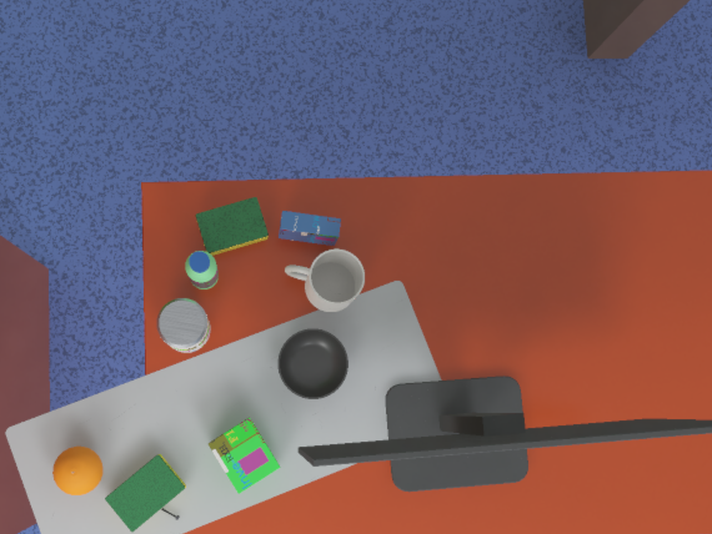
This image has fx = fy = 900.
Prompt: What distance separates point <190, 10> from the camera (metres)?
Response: I'd estimate 2.43 meters.

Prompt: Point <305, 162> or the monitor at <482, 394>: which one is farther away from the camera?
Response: I think point <305, 162>.

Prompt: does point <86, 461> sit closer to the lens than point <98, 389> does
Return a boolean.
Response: true

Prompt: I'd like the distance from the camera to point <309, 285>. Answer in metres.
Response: The camera is 1.35 meters from point <309, 285>.

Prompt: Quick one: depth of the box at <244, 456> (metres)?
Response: Depth: 1.33 meters.

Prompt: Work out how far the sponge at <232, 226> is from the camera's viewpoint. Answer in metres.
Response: Looks like 1.41 meters.

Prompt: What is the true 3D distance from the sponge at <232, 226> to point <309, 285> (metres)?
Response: Looks like 0.16 meters.

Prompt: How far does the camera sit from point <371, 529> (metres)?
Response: I'd estimate 1.39 meters.

